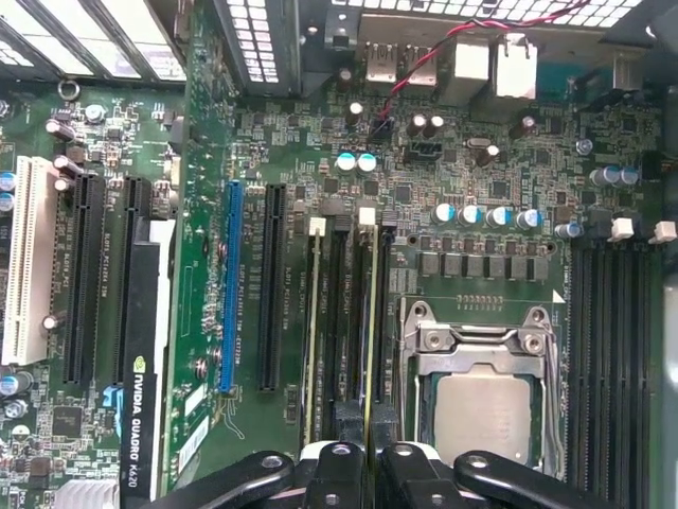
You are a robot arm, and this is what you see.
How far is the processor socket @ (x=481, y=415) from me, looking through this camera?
18.6 centimeters
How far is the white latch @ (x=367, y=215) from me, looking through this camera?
17.5 centimeters
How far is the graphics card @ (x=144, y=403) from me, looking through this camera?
11.7 centimeters
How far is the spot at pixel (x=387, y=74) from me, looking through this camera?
18.2 centimeters
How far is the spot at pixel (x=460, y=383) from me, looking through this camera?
18.6 centimeters
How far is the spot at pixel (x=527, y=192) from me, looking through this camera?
19.9 centimeters
